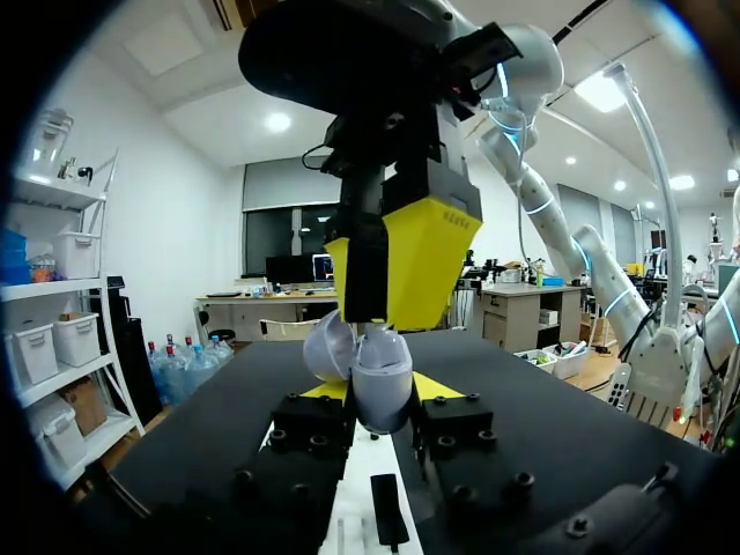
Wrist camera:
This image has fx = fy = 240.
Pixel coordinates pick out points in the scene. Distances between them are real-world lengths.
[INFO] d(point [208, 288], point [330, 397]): 294 centimeters
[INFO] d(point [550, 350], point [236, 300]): 281 centimeters
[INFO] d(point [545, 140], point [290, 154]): 316 centimeters
